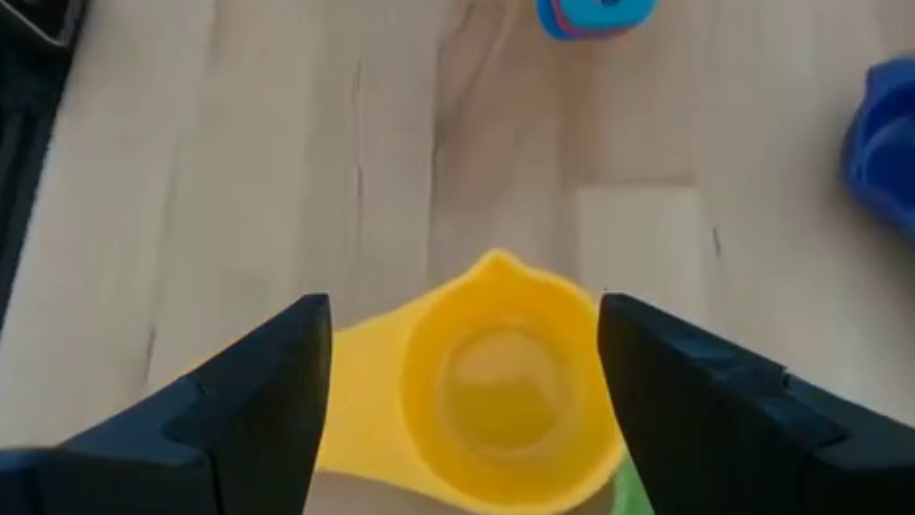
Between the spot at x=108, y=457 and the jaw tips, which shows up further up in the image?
the jaw tips

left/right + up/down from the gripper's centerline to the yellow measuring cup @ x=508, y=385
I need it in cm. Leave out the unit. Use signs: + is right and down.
(+2, +7)

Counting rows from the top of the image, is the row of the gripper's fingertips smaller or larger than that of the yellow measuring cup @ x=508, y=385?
smaller

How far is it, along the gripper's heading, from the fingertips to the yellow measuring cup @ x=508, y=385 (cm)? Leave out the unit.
7

